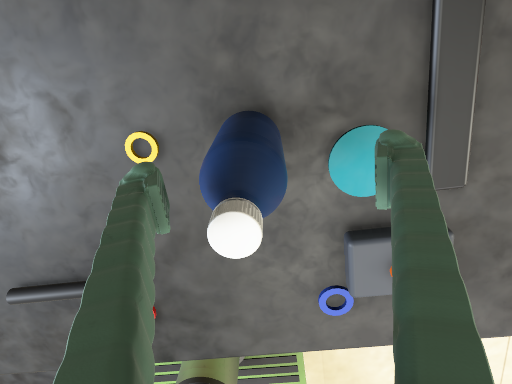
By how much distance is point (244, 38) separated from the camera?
1.194 ft

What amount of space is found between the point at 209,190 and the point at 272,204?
1.97 inches

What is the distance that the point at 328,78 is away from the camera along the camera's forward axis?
37.7 cm

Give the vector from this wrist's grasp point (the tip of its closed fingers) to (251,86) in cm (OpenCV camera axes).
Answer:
(-1.3, -10.7, 15.0)

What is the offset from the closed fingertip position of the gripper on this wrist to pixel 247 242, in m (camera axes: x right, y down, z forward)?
(-0.013, 0.043, -0.026)

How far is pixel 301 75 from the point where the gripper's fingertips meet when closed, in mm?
190

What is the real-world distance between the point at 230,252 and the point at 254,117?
185mm

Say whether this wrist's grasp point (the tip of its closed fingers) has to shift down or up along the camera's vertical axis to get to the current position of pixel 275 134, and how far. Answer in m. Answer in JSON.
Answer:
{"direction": "up", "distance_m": 0.045}

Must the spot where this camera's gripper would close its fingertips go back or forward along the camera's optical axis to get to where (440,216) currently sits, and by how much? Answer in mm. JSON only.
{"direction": "back", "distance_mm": 111}

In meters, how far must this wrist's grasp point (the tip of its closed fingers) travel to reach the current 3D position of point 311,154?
0.19

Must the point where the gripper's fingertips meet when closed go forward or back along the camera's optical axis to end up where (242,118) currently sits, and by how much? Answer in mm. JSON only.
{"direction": "forward", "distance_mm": 113}

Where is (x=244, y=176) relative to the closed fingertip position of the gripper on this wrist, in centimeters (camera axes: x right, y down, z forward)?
(-1.6, 0.1, 1.0)

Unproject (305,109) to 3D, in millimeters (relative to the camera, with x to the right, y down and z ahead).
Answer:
(57, -95, 391)

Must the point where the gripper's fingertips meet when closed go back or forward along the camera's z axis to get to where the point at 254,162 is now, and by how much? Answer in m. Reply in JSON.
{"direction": "forward", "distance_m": 0.021}

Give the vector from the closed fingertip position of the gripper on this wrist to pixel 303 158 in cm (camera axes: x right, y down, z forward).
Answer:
(5.0, -2.9, 18.0)

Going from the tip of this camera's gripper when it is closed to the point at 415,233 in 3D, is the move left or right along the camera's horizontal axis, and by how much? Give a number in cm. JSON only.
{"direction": "right", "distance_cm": 4.7}

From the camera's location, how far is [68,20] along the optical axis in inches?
14.30

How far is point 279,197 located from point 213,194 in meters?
0.06

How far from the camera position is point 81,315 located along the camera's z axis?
0.328 feet

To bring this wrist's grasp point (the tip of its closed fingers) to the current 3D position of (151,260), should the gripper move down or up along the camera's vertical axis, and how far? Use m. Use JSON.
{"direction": "down", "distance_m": 0.044}
